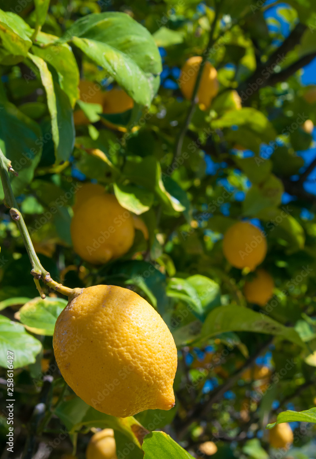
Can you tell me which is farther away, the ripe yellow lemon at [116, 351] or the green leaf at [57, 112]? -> The green leaf.
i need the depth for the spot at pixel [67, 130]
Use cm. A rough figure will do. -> 53 cm.
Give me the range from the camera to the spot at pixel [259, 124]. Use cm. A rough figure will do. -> 74 cm.
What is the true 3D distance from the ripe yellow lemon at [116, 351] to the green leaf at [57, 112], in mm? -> 213 mm.
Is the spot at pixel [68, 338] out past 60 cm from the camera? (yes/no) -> No.
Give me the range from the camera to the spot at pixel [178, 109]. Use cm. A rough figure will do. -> 75 cm.
